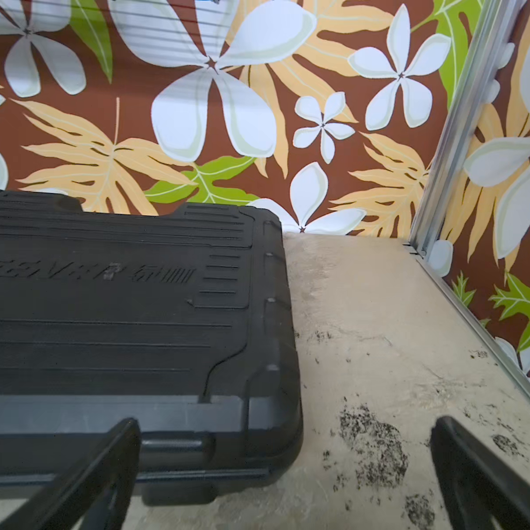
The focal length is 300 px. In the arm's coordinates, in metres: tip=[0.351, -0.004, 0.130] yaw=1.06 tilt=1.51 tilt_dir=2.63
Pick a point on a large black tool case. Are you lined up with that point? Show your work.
Large black tool case: pixel (70, 312)
Where the gripper would land if it went straight down: (275, 508)
Gap right in the picture: about -0.139 m
Gap up in the picture: about 0.096 m
Picture right, in the arm's axes = (cos(yaw), sin(yaw)) = (cos(1.06), sin(1.06)) = (0.489, 0.872)
Picture up, in the arm's axes = (-sin(yaw), cos(yaw)) = (-0.872, 0.489)
Move = gap right * picture right + gap up * picture up = -0.139 * (0.489, 0.872) + 0.096 * (-0.872, 0.489) = (-0.152, -0.074) m
Target = tip + move = (0.351, -0.004) + (-0.152, -0.074) = (0.199, -0.078) m
Length of the move = sqrt((-0.152)^2 + (-0.074)^2) = 0.169 m
Lined up (within 0.02 m)? 0.169 >= 0.02, so no
